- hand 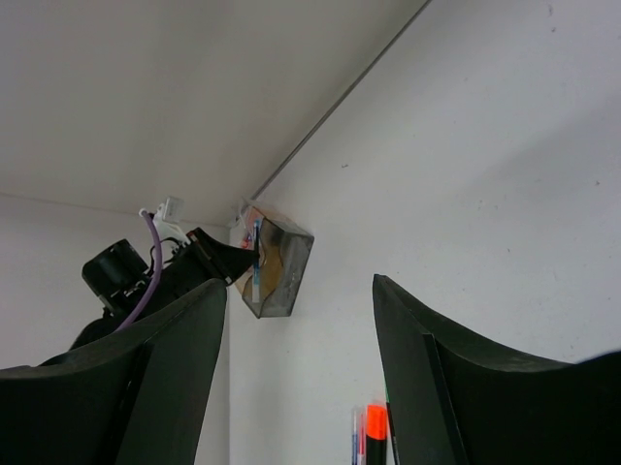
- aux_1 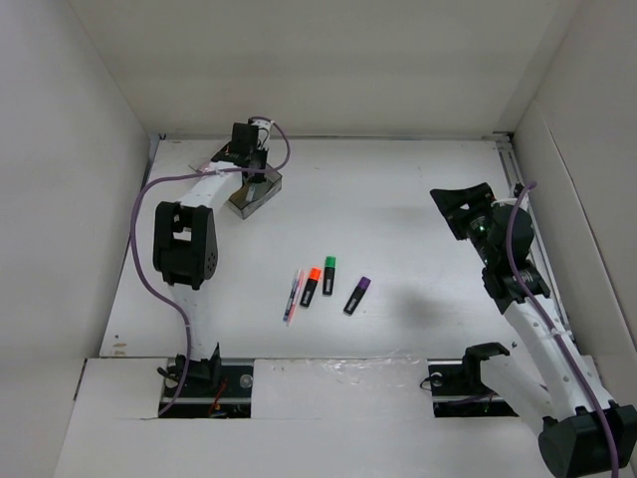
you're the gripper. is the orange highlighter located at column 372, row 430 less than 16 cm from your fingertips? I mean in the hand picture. Nope.
